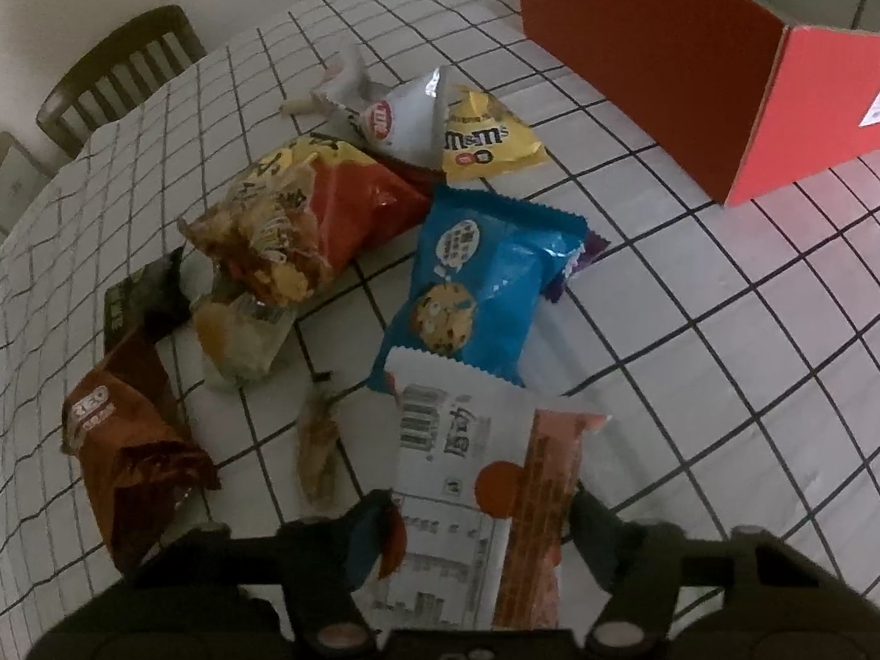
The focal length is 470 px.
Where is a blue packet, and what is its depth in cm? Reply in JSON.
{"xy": [487, 256], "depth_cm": 15.7}
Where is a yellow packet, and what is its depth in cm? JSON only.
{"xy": [487, 142], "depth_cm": 20.3}
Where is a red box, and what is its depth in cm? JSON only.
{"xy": [756, 97], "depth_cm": 13.0}
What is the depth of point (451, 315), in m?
0.158
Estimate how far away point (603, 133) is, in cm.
22.0
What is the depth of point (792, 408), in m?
0.162
